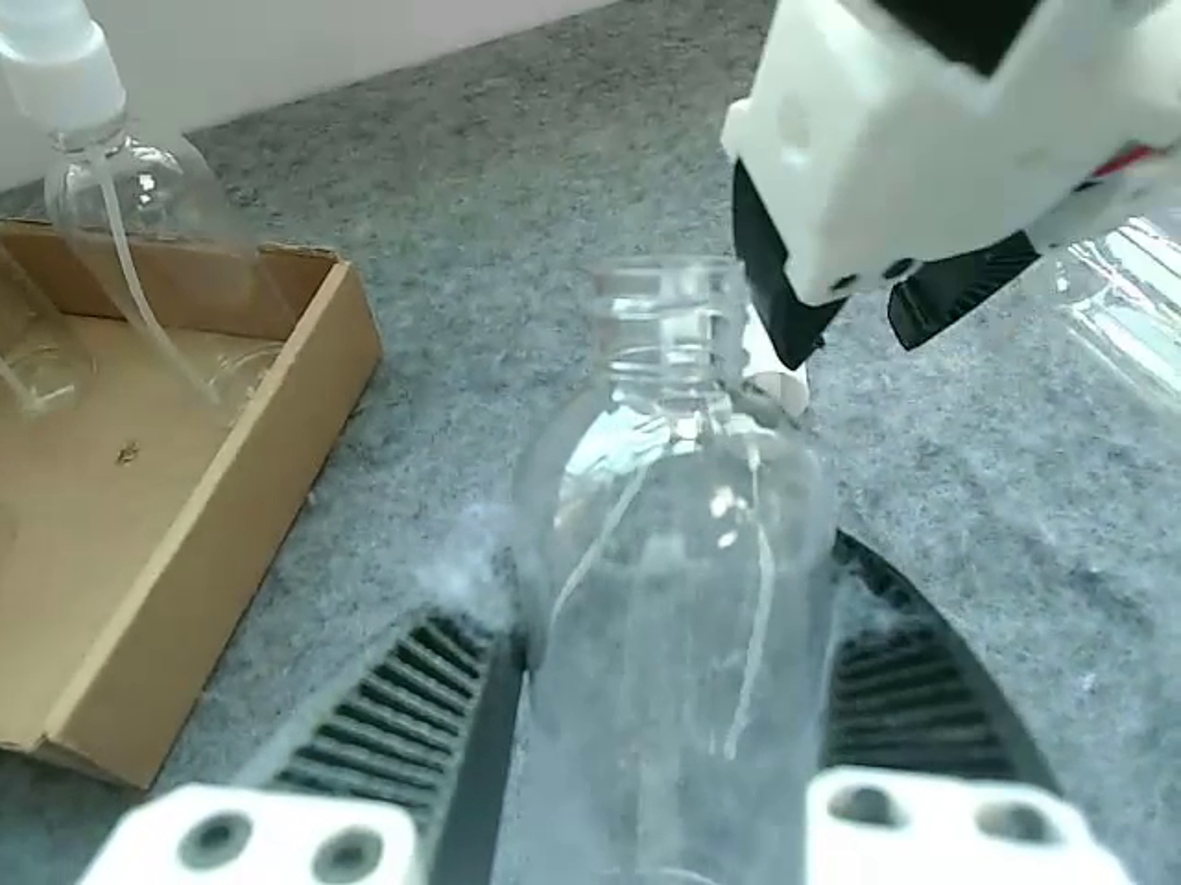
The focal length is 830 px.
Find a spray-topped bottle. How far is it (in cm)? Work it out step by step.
Location: (124, 192)
Endpoints: (71, 243), (195, 148)
Size in pixels = sqrt((195 - 71)**2 + (243 - 148)**2) = 156 px
Real size ~ 4.0 cm
Distance from the camera = focal length * real size / size in pixels = 830 * 4.0 / 156 = 21.3 cm
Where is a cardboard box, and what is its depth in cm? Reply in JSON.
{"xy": [181, 563], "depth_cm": 19.9}
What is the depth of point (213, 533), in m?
0.209
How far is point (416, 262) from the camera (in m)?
0.315
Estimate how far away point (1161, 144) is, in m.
0.119
